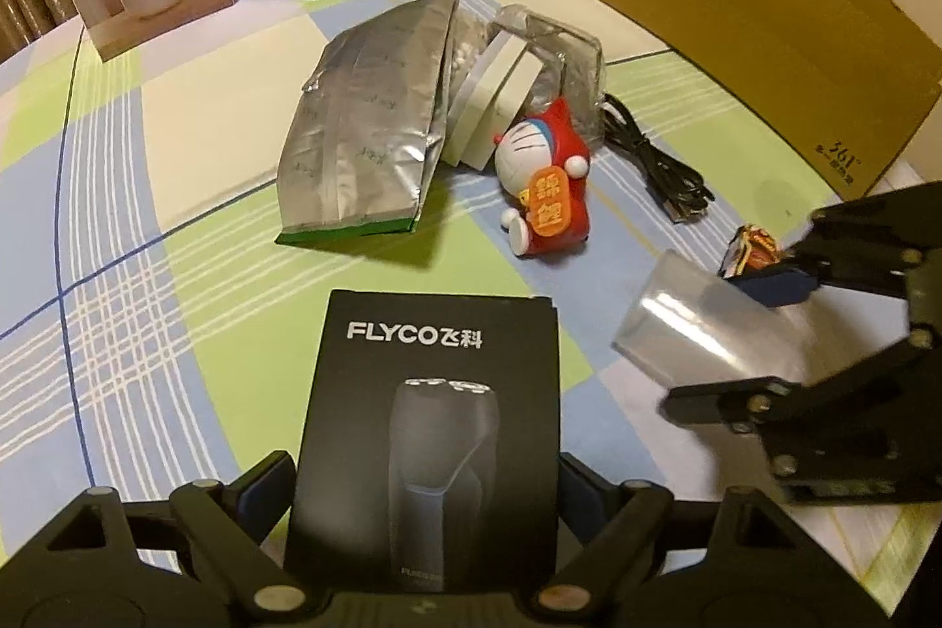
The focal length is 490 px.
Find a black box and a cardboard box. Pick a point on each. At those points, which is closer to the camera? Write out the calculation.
Black box: at (430, 439), depth ≈ 13.5 cm
Cardboard box: at (774, 17), depth ≈ 21.0 cm
Compare the depths: 13.5 < 21.0
Closer to the camera: black box
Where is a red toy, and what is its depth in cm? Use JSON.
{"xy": [542, 159], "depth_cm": 20.2}
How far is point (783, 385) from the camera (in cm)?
12.8
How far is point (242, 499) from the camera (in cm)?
10.8
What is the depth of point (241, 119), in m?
0.27
